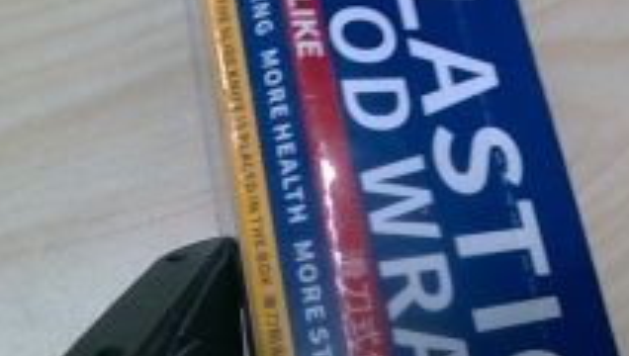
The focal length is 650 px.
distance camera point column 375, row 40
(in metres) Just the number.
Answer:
0.095
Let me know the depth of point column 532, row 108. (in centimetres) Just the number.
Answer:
9.6
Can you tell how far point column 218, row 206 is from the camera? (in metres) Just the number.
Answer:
0.139
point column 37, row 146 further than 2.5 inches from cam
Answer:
yes
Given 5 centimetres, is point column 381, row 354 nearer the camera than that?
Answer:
no
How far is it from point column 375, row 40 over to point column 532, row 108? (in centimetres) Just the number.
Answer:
2.6
